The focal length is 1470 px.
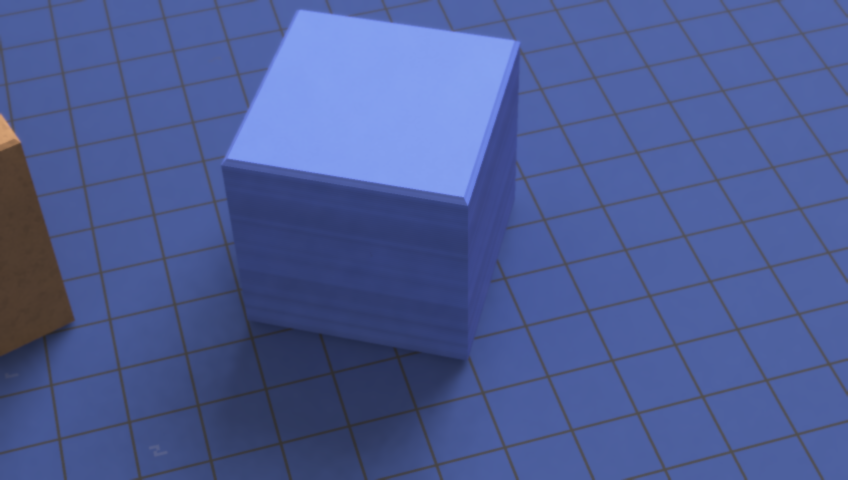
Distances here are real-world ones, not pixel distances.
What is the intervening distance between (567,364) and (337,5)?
0.134m

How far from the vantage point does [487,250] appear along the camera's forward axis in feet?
1.028

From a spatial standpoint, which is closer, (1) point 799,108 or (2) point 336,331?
(2) point 336,331

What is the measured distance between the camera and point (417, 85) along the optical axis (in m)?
0.299

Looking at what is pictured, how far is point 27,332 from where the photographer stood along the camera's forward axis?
316mm

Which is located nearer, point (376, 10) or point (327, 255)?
point (327, 255)

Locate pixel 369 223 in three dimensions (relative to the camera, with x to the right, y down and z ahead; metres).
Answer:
(-0.011, -0.003, 0.288)

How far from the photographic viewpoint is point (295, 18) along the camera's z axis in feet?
1.033

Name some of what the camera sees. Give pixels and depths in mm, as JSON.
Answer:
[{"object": "block", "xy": [376, 181], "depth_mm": 281}]

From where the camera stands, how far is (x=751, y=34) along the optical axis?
0.384 m

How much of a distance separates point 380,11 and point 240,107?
0.166 feet

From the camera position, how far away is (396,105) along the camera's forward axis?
0.295 meters

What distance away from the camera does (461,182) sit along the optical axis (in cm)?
28.0

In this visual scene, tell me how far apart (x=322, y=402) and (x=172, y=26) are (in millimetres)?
132

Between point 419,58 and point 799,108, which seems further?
point 799,108

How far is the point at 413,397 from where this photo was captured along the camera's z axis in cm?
30.7

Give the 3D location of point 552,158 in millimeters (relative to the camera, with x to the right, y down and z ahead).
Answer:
(31, -20, 354)

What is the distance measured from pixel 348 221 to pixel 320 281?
0.021 metres
